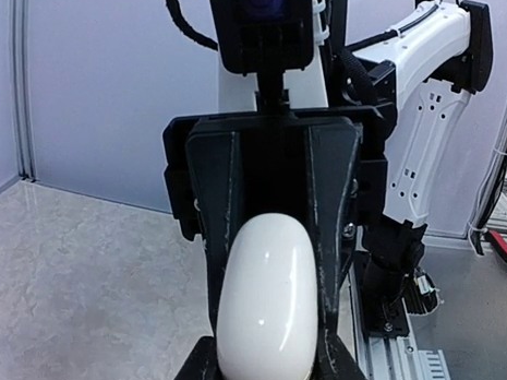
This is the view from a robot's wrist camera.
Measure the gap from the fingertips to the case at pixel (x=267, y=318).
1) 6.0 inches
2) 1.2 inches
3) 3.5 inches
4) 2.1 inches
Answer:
2)
